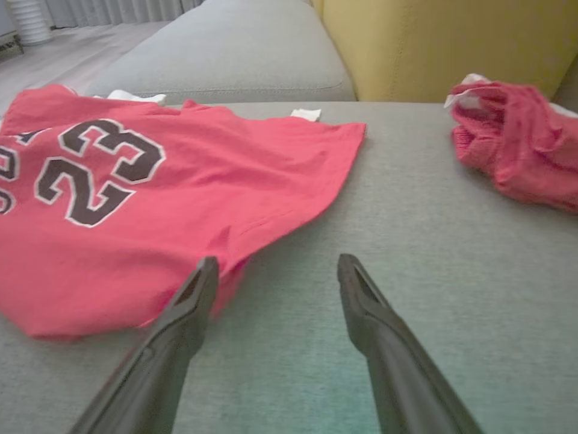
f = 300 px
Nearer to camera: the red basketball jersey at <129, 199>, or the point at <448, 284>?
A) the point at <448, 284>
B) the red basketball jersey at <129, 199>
A

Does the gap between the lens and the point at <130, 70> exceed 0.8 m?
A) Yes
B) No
B

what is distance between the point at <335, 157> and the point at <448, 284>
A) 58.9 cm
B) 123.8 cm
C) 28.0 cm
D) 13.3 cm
D

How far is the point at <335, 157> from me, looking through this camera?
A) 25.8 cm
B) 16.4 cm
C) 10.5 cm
A

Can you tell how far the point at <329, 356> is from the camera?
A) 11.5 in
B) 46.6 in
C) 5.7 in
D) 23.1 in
C

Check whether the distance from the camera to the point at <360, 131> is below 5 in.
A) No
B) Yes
A

